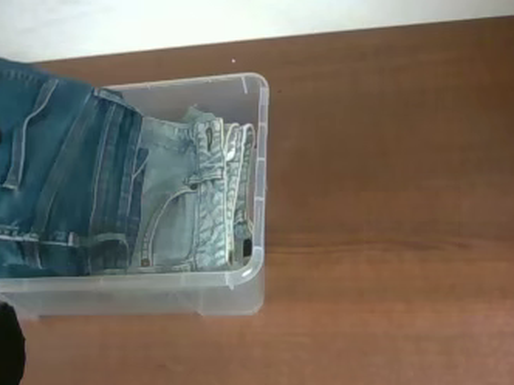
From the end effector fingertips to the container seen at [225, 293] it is 42.7 cm.
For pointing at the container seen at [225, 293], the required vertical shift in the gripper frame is down.
